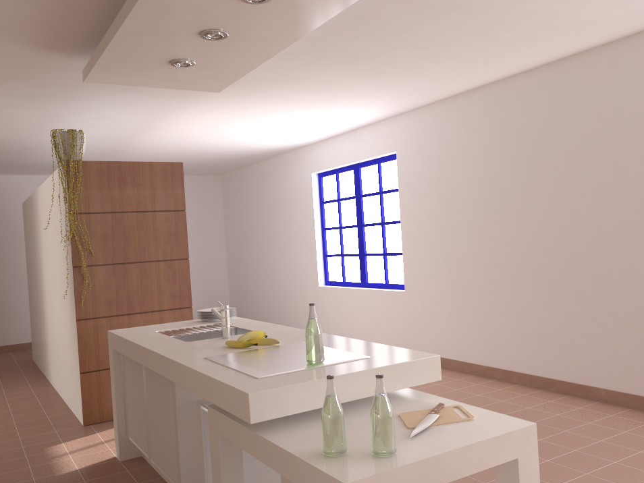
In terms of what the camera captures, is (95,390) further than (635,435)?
Yes

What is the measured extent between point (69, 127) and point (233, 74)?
262 cm

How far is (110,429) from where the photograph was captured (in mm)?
4358

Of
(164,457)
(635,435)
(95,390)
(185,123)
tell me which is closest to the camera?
(164,457)

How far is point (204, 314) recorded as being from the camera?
12.8 feet

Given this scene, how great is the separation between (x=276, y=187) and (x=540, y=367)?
473cm

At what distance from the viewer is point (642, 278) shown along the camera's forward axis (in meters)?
3.98

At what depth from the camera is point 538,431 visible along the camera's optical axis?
12.2 ft

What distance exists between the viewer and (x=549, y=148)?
4.54m

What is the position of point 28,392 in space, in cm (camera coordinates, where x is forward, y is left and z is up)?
(576, 284, -146)

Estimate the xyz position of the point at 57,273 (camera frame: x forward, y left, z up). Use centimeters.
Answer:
(520, 230, -28)

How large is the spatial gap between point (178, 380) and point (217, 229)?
7.65 meters

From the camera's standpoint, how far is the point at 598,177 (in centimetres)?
421

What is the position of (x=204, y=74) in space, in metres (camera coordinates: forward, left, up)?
(3.74, 0.73, 1.04)

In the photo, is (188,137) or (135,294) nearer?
(135,294)

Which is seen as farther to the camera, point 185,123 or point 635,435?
point 185,123

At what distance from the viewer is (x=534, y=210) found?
4.68 m

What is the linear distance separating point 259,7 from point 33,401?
432 cm

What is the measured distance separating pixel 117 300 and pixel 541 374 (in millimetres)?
3367

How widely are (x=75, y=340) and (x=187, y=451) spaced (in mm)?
2175

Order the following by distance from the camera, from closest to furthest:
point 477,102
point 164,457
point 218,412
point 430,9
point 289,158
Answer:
1. point 218,412
2. point 164,457
3. point 430,9
4. point 477,102
5. point 289,158

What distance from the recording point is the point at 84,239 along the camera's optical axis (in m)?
4.53

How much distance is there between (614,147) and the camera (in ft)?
13.4
